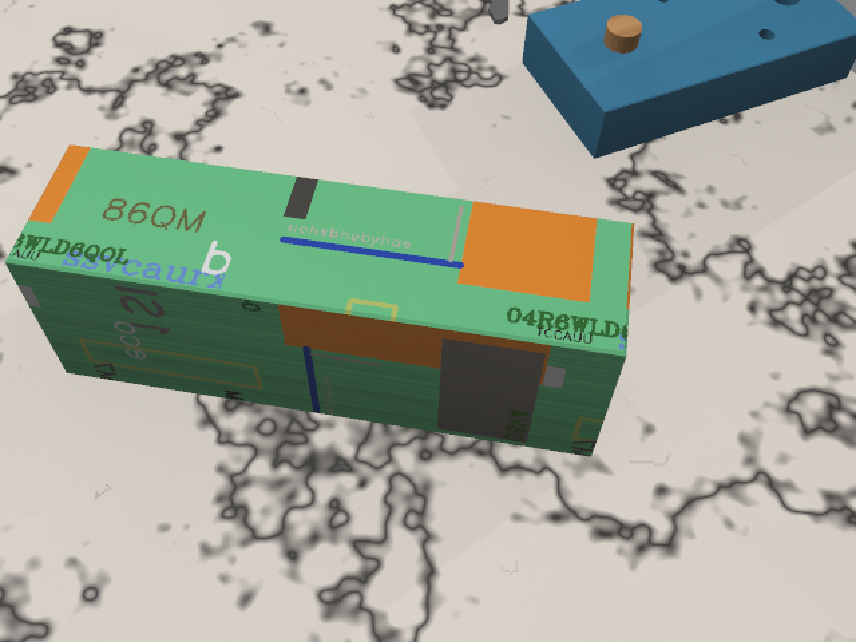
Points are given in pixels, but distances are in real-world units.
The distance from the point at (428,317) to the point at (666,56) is 0.165 m.
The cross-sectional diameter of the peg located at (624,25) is 0.013 m.
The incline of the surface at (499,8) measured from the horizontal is 1 deg.
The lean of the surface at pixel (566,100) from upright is 0 deg.
